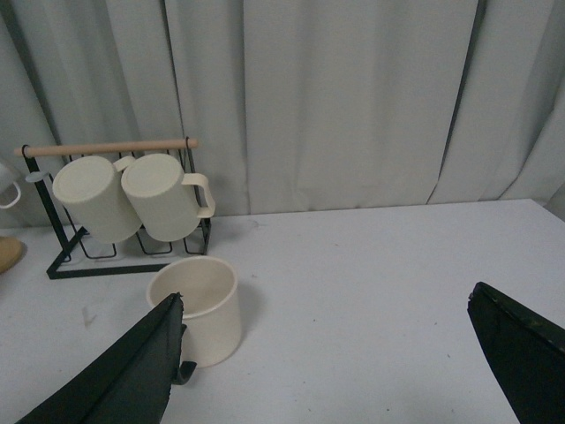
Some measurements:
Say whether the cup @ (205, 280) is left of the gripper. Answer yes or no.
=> Yes.
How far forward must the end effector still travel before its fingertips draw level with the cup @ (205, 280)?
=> ~25.2 cm.
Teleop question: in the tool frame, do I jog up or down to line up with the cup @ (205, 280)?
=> Down.
